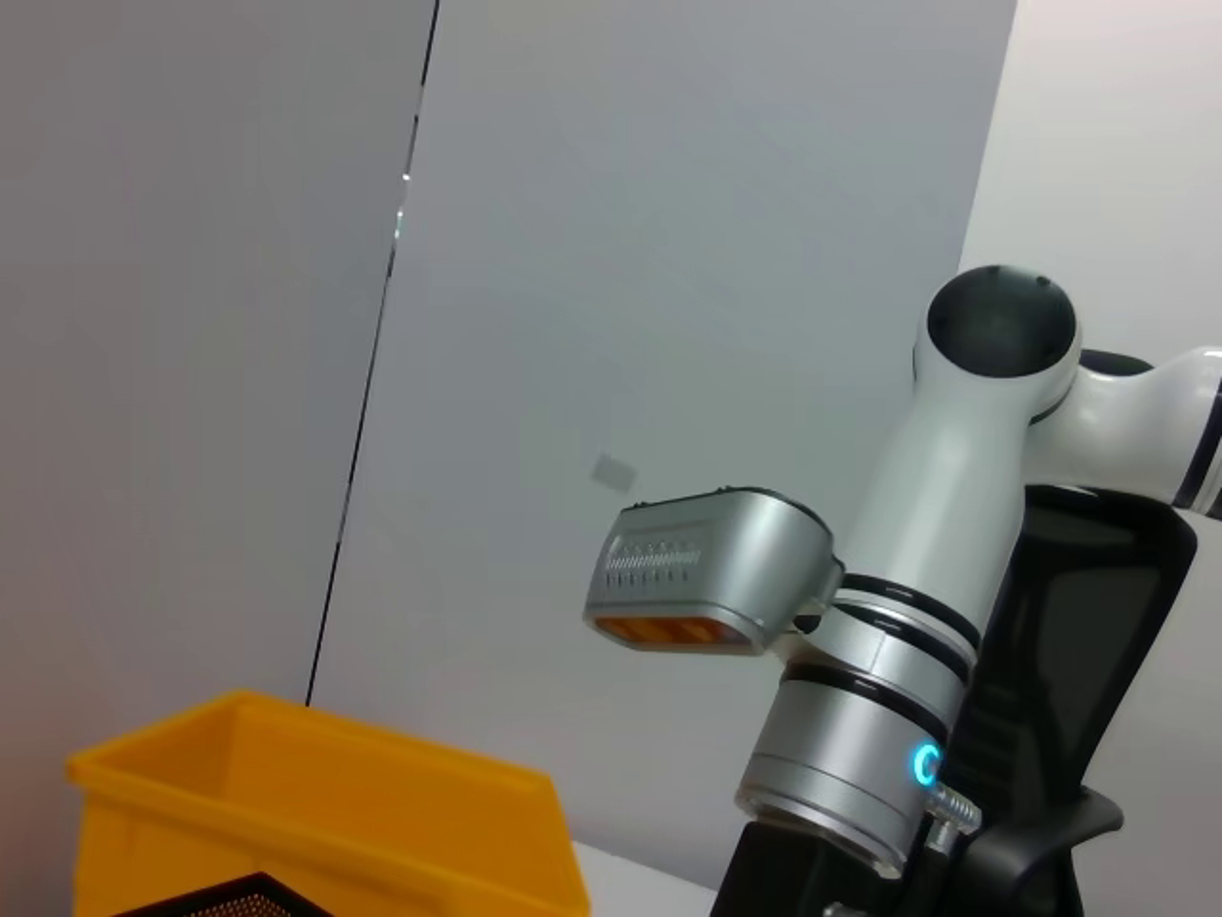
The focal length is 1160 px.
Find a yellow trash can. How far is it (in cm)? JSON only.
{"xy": [379, 822], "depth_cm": 61.0}
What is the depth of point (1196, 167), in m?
2.167
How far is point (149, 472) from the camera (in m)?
0.650
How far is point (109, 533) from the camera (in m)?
0.629
